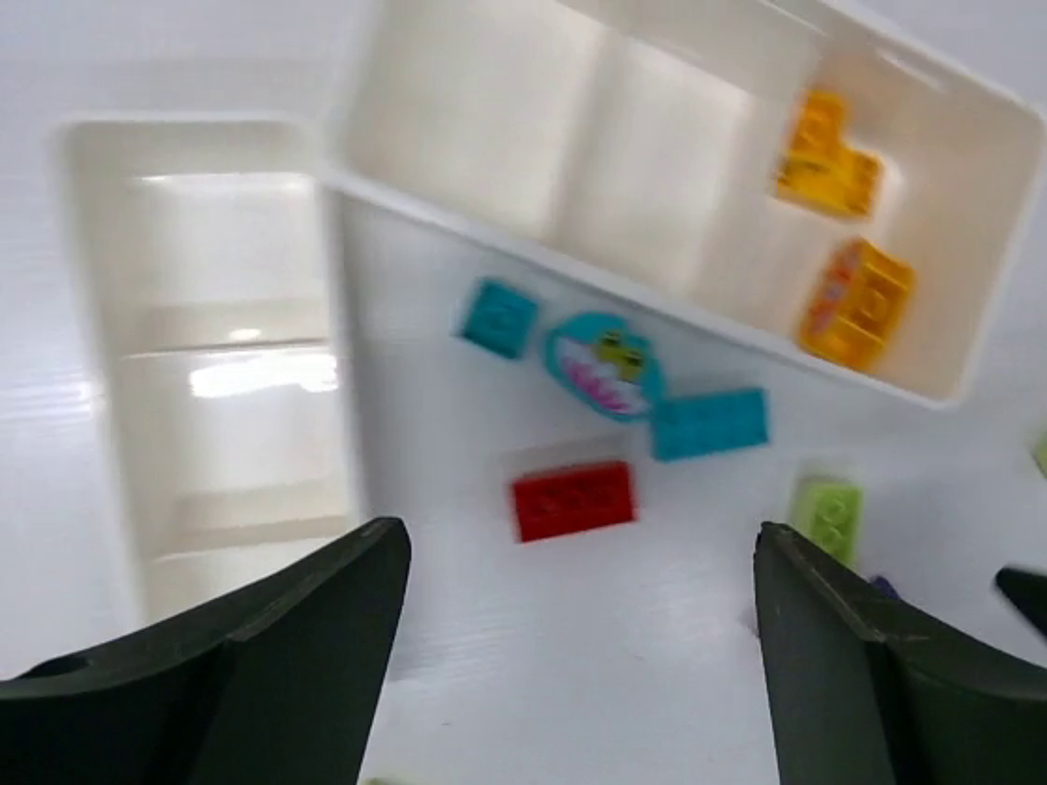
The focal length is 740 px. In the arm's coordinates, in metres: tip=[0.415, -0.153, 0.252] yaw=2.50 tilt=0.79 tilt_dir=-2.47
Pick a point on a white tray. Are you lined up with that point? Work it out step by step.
White tray: at (595, 139)
Spot straight below the gripper: (474, 433)
Error right in the picture: about 0.061 m
Error up in the picture: about 0.148 m
Picture right, in the arm's axes = (cos(yaw), sin(yaw)) = (cos(2.50), sin(2.50)) = (-0.801, 0.598)
Picture up, in the arm's axes = (-sin(yaw), cos(yaw)) = (-0.598, -0.801)
Move = error right * picture right + error up * picture up = 0.061 * (-0.801, 0.598) + 0.148 * (-0.598, -0.801) = (-0.137, -0.082) m
Goal = tip + move = (0.415, -0.153) + (-0.137, -0.082) = (0.278, -0.235) m
Length of the move = sqrt((-0.137)^2 + (-0.082)^2) = 0.160 m
Lined up (within 0.02 m)? 0.160 >= 0.02, so no
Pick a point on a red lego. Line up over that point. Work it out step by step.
Red lego: at (571, 499)
Spot straight below the gripper: (474, 433)
Error right in the picture: about 0.047 m
Error up in the picture: about -0.032 m
Picture right, in the arm's axes = (cos(yaw), sin(yaw)) = (cos(2.50), sin(2.50)) = (-0.801, 0.598)
Picture up, in the arm's axes = (-sin(yaw), cos(yaw)) = (-0.598, -0.801)
Move = error right * picture right + error up * picture up = 0.047 * (-0.801, 0.598) + (-0.032) * (-0.598, -0.801) = (-0.019, 0.054) m
Goal = tip + move = (0.415, -0.153) + (-0.019, 0.054) = (0.396, -0.099) m
Length of the move = sqrt((-0.019)^2 + 0.054^2) = 0.057 m
Lined up to begin with (within 0.02 m)? 0.057 >= 0.02, so no
